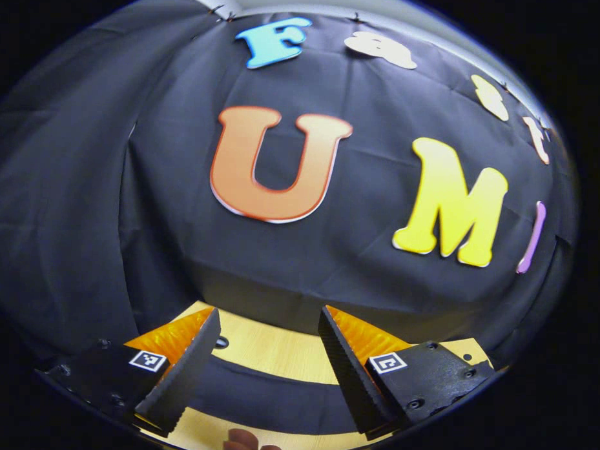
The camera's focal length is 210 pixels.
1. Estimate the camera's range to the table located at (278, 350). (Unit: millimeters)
475 mm.
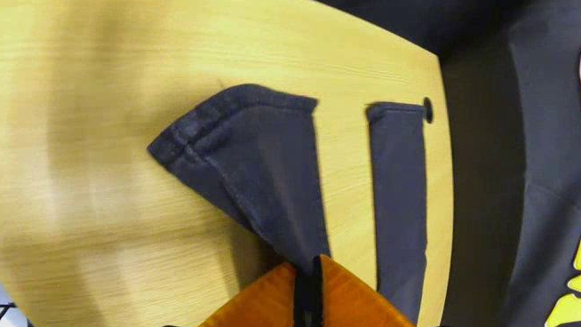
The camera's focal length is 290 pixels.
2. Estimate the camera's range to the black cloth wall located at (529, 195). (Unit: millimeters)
487 mm.
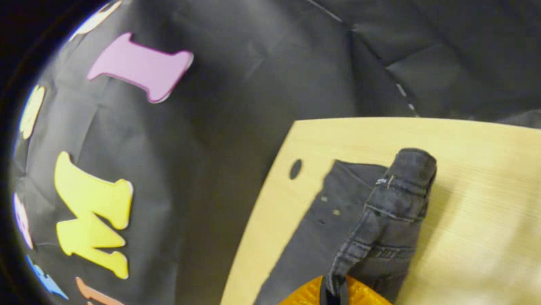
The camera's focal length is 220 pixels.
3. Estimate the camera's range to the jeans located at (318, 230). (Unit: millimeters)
333 mm.
